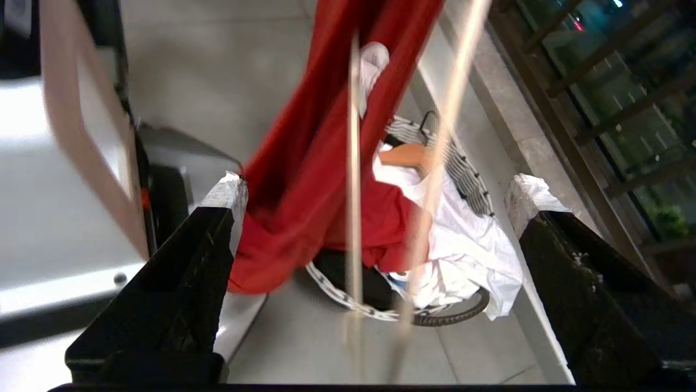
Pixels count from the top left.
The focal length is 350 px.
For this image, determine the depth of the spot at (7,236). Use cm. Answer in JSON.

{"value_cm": 22.5}

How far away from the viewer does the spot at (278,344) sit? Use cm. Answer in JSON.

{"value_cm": 75.9}

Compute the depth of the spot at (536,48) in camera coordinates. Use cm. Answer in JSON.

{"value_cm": 83.2}

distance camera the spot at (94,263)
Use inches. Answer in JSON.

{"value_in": 12.0}

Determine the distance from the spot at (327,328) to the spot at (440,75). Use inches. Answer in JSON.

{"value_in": 29.4}

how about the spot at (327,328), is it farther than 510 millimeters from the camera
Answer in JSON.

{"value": true}

